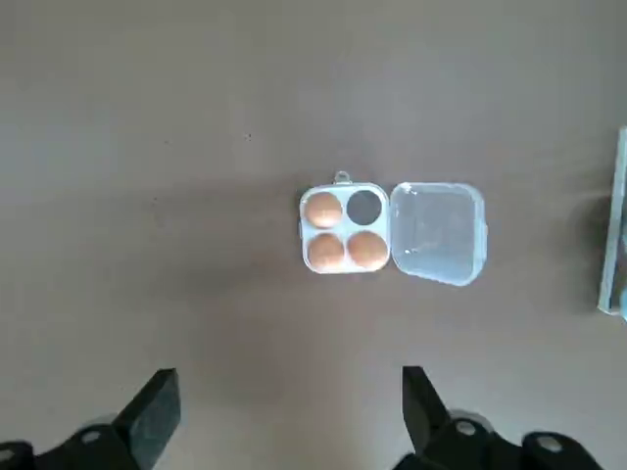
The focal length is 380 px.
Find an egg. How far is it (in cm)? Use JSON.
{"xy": [323, 208], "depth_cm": 43.1}
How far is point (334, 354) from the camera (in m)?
0.504
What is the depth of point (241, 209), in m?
0.468
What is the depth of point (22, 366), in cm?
52.4
